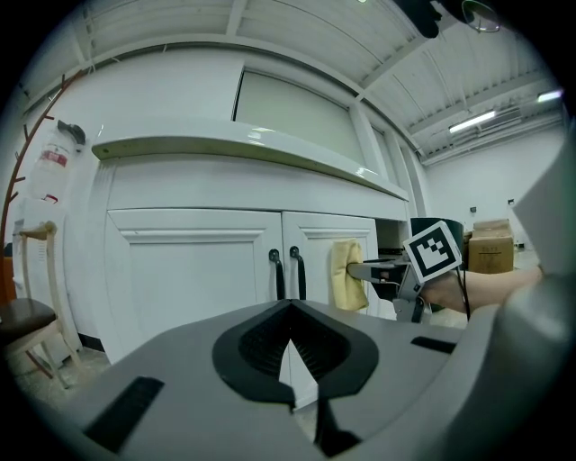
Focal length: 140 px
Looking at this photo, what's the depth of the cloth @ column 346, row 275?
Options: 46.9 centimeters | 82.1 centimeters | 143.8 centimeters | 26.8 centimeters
26.8 centimeters
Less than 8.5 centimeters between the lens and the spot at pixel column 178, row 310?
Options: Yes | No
No
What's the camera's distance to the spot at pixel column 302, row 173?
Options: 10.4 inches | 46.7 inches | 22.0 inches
10.4 inches
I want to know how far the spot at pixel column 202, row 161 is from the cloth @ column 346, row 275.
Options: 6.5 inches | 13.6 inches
13.6 inches
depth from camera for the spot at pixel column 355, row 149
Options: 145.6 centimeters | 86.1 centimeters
145.6 centimeters
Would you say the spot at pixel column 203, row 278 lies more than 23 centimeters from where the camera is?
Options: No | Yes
No
